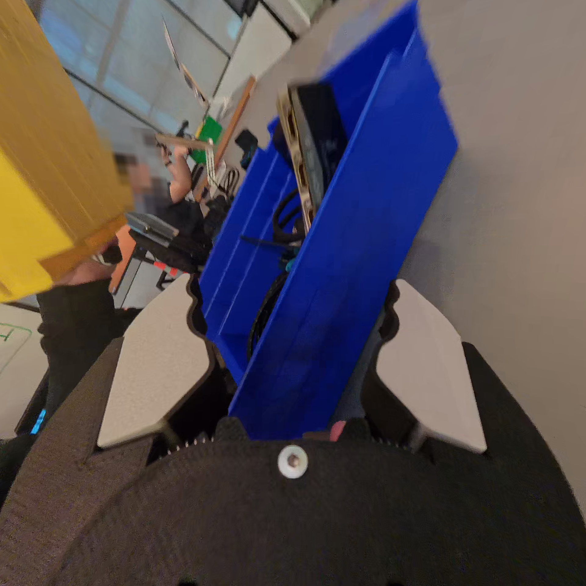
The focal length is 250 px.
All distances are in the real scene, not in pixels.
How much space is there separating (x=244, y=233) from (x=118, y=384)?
0.875 feet

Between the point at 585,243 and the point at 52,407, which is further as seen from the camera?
the point at 52,407

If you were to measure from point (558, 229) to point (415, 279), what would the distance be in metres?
0.080

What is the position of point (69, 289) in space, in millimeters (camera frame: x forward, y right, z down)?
(328, -299, -5)

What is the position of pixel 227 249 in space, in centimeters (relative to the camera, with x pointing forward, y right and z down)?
(31.2, -8.3, -5.6)

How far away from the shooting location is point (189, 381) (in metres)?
0.068

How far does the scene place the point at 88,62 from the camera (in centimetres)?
336.9

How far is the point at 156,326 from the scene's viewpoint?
0.284 ft

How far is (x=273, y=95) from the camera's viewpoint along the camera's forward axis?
2.958ft

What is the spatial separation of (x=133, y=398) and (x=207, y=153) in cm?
137.6

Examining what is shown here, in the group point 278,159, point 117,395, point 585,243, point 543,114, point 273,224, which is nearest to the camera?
point 117,395

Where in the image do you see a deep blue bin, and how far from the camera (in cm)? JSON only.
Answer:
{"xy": [333, 285], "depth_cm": 16.2}

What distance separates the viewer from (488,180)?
0.174 m

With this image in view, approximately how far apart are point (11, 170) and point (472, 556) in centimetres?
24.1

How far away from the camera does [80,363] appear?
354mm

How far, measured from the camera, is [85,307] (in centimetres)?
34.7

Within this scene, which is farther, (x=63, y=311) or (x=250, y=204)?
(x=63, y=311)

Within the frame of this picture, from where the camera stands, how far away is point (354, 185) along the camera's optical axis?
147 mm
